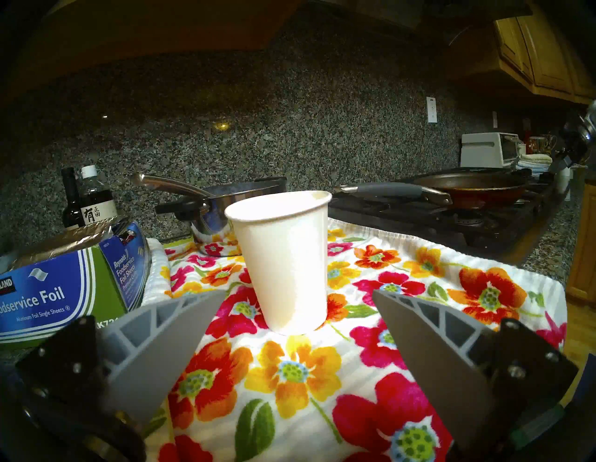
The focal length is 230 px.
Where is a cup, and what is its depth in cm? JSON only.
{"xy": [280, 230], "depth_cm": 14.4}
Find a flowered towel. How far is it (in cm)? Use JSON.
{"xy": [332, 393], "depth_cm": 12.9}
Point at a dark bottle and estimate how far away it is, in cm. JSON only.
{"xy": [98, 206], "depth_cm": 38.0}
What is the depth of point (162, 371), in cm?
6.8
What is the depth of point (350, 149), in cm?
75.7
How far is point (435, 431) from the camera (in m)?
0.09
